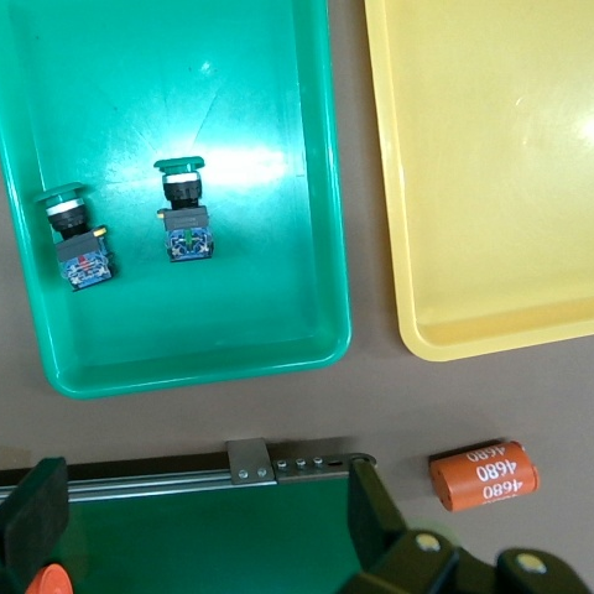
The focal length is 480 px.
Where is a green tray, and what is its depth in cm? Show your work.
Position in the image: (218, 74)
Edges: (8, 201), (338, 175)
Size in pixels = √((338 − 8)² + (201 − 175)²) = 331 px
Real size ≈ 25.2 cm
Depth = focal length × real size ÷ size in pixels = 480 × 25.2 ÷ 331 = 36.5 cm
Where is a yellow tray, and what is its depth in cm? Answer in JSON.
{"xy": [501, 186], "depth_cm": 40.1}
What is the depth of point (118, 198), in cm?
38.7
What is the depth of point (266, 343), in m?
0.417
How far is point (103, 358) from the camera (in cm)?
41.1
